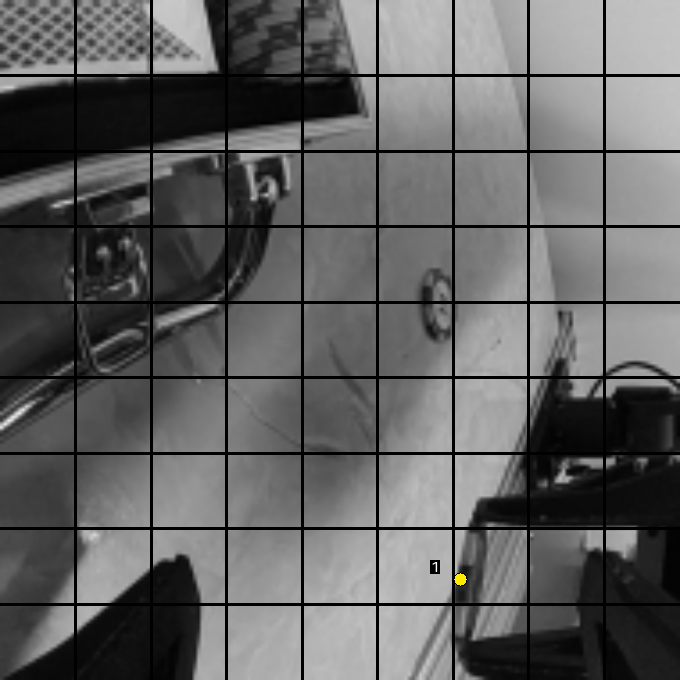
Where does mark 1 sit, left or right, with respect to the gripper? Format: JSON {"estimate": "right"}
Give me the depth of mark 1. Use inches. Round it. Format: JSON {"estimate_in": 5}
